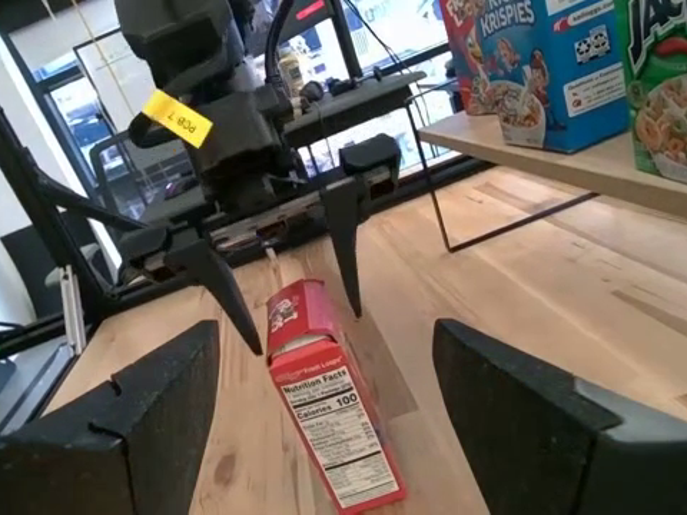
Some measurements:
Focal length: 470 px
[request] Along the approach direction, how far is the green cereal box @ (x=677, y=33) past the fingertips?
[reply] Estimated 8.6 cm.
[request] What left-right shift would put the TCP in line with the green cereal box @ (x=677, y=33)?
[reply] 12.8 cm right.
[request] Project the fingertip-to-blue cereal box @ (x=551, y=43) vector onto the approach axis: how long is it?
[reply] 16.9 cm.
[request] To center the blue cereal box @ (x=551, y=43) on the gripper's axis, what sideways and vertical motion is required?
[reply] 12.6 cm right and 7.6 cm up to line up with the blue cereal box @ (x=551, y=43).
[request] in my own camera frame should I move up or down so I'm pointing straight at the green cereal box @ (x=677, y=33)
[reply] It's up.
